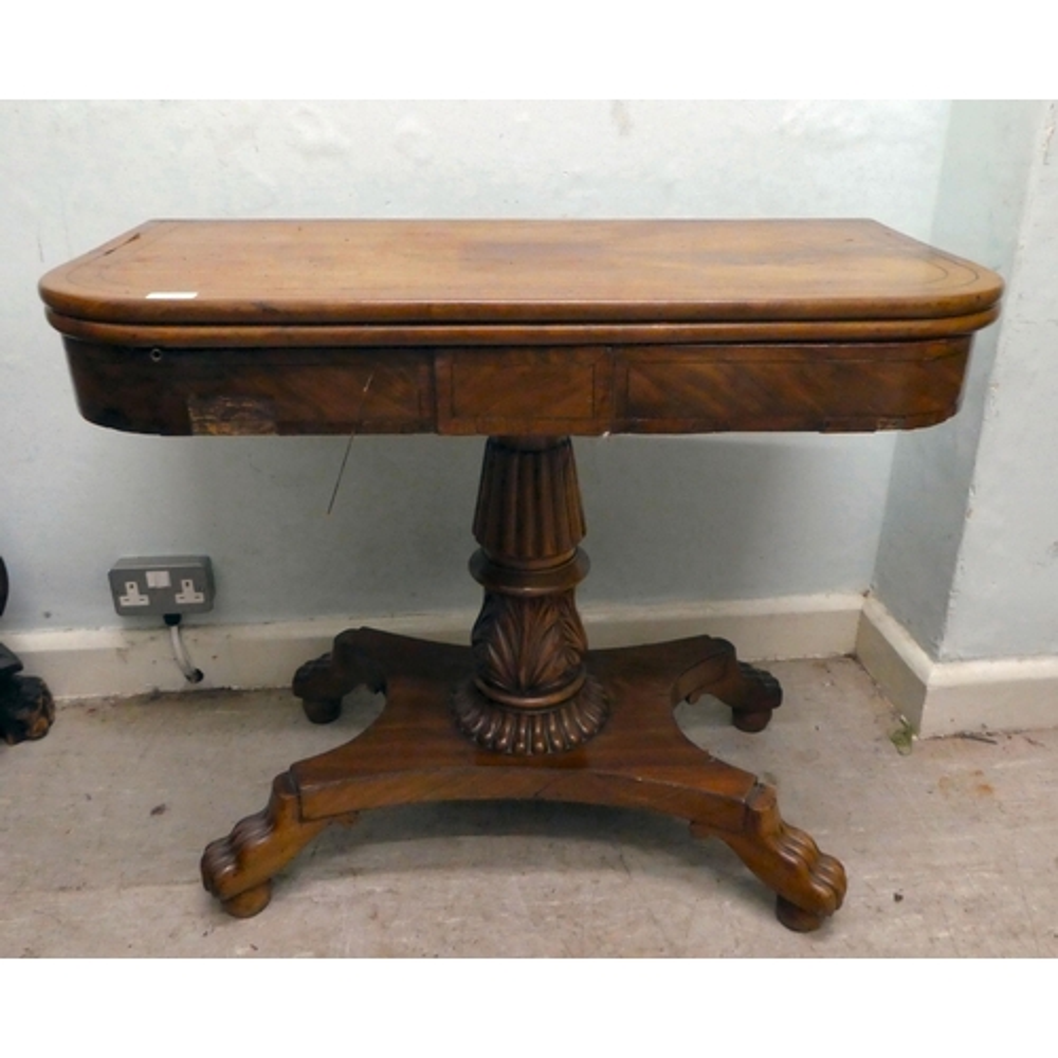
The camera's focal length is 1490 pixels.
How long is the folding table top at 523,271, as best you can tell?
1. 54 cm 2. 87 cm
2. 87 cm
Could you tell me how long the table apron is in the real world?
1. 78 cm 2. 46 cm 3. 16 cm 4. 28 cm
1. 78 cm
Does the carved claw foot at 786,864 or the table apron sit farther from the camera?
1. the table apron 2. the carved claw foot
2. the carved claw foot
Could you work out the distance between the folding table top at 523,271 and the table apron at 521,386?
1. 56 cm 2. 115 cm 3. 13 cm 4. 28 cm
3. 13 cm
